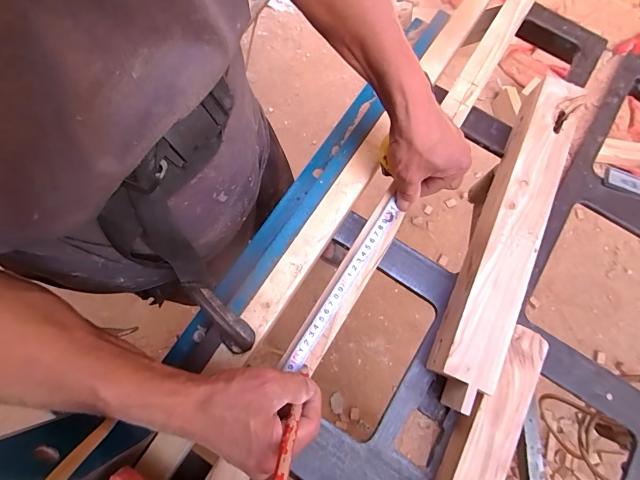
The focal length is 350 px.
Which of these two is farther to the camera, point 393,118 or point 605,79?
point 605,79

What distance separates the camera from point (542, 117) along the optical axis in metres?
0.480

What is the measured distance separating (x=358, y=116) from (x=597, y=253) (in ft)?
4.484

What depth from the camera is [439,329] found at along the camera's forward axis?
17.53 inches

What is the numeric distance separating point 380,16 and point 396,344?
110.8cm

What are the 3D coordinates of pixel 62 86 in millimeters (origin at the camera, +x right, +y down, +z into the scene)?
(-134, -80, 183)

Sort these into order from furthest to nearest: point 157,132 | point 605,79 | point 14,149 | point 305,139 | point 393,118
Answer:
point 305,139 → point 605,79 → point 393,118 → point 157,132 → point 14,149

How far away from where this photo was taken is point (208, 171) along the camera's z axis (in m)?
0.292

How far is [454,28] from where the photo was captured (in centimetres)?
52.4

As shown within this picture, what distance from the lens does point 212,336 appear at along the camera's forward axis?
0.392 m

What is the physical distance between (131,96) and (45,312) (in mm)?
176

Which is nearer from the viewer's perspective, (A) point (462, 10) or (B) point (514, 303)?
(B) point (514, 303)

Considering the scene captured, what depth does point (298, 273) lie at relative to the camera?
411 mm

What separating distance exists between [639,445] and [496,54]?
1.776 ft

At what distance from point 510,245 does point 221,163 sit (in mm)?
345

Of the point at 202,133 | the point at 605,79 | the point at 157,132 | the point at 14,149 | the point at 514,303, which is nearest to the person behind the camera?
the point at 14,149

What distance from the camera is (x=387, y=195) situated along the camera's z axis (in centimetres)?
43.6

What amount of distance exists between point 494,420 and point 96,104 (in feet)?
1.518

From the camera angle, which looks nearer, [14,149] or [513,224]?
[14,149]

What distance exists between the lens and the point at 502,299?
0.409 metres

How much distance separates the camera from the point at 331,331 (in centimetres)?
39.4

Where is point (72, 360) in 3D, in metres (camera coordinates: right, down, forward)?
(-0.181, 0.088, 0.258)

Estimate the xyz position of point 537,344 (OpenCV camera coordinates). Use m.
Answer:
(0.254, 0.122, 0.412)
